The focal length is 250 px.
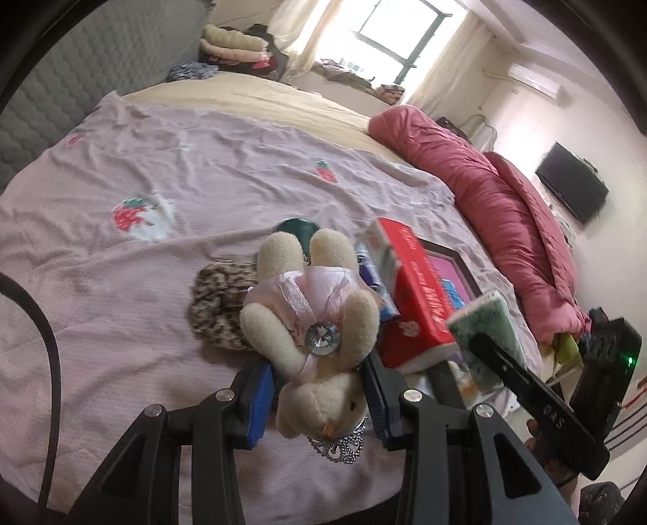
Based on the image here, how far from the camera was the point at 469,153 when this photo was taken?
0.929 metres

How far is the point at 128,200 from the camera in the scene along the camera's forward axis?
24.5cm

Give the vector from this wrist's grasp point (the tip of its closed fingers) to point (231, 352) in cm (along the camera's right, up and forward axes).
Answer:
(-7.9, -2.8, 7.3)

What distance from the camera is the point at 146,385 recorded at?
150 mm

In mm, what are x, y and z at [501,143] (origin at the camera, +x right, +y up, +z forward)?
(2230, 1708, 2094)

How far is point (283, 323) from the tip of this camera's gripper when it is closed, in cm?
3.5

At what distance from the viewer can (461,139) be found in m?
1.075

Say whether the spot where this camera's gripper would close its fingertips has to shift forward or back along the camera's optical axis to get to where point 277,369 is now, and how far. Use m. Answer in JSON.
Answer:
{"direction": "back", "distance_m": 0.030}

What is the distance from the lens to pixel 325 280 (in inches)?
4.31

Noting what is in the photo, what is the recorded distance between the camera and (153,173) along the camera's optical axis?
0.975ft

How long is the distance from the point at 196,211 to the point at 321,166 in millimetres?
329

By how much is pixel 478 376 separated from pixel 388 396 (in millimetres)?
146

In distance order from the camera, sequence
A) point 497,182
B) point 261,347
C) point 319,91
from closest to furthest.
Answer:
point 261,347 < point 497,182 < point 319,91

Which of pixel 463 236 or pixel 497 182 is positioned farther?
pixel 497 182

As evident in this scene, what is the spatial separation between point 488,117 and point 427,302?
11.979 feet

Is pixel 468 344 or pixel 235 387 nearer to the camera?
pixel 235 387

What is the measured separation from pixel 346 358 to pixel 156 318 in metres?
0.181

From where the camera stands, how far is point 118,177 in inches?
10.18

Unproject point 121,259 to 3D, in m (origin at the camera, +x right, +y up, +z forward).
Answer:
(-0.200, 0.022, 0.190)

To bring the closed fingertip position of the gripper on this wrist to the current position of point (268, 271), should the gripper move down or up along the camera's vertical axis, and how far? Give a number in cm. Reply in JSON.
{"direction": "up", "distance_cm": 3.9}

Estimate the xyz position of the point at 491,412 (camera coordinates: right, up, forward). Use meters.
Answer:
(0.058, -0.044, 0.060)

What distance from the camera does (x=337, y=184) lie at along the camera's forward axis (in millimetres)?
505

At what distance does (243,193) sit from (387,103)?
10.115ft

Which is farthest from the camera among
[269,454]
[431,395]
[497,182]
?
[497,182]

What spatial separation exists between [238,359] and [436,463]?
7.43 inches

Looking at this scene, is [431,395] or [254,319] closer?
[254,319]

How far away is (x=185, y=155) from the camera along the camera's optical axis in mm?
356
